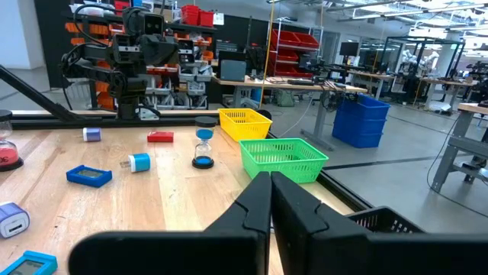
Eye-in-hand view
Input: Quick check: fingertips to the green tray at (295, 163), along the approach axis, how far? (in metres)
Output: 0.310 m
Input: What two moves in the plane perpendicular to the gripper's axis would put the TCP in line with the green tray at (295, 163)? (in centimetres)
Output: 8.1 cm to the right and 14.4 cm down
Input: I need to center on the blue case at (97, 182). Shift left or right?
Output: left
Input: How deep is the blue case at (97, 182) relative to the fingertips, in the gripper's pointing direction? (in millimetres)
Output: 257 mm
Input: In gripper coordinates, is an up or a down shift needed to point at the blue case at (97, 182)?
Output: down
